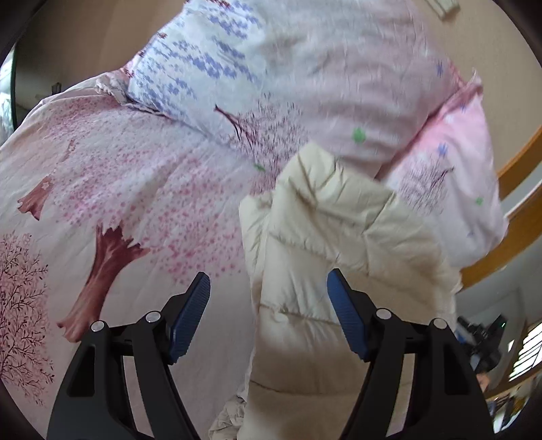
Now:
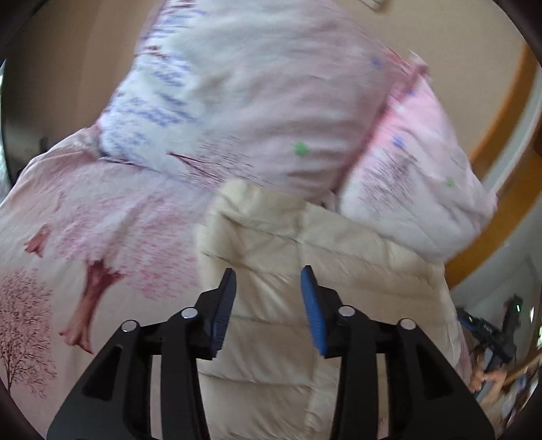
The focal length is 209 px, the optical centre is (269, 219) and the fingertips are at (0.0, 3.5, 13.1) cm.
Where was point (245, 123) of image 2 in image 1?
[311, 94]
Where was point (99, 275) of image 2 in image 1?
[114, 248]
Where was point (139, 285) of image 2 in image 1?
[165, 265]
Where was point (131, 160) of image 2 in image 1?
[164, 111]
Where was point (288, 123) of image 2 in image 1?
[353, 105]
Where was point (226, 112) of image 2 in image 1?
[291, 77]
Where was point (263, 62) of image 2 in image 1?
[339, 36]
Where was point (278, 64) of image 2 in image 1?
[353, 43]
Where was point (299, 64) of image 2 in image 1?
[372, 49]
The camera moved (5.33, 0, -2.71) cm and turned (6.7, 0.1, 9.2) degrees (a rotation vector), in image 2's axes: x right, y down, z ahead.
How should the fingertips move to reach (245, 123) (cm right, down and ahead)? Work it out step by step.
Match in image 1: (311, 94)
Lens distortion: too large to triangulate
Depth ~ 24.0 cm
Right of the camera ~ -3.0 cm
Down from the camera ~ -12.0 cm
Offset = (right, down, depth) - fingertips = (-3.0, -12.0, 24.0) - (0.0, 3.5, 13.1) = (-3.0, -15.5, 10.9) cm
Would the fingertips close on that exact spot? no
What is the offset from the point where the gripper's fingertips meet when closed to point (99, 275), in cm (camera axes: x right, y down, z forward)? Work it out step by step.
Match in image 1: (114, 248)
Lens distortion: too large to triangulate
Depth ~ 14.6 cm
Right of the camera ~ -16.4 cm
Down from the camera ~ 5.4 cm
Offset = (right, down, depth) - fingertips = (-16.4, 5.4, 14.6) - (0.0, 3.5, 13.1) = (-16.4, 1.9, 1.5) cm
Would the fingertips close on that exact spot? no
